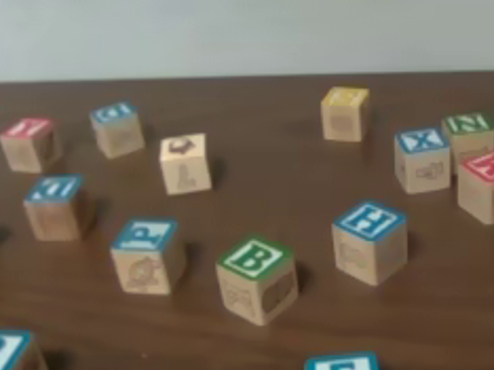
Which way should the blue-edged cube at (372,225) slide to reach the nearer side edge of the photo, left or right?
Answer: Right.
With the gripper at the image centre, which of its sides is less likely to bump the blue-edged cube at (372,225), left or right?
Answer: Left.
